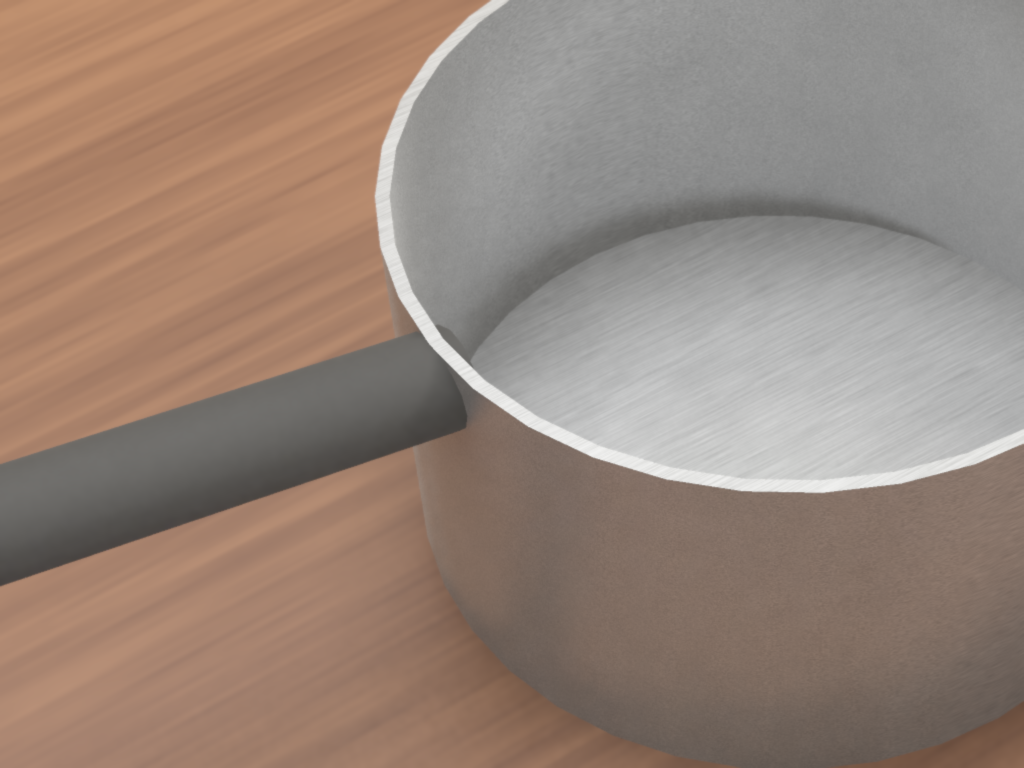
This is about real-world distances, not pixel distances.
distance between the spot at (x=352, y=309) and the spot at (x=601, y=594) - 15.1 centimetres
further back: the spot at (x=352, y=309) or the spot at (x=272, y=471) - The spot at (x=352, y=309)
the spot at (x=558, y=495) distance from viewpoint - 57.5 centimetres
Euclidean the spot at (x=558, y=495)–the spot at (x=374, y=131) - 20.9 centimetres
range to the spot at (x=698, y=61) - 68.8 centimetres
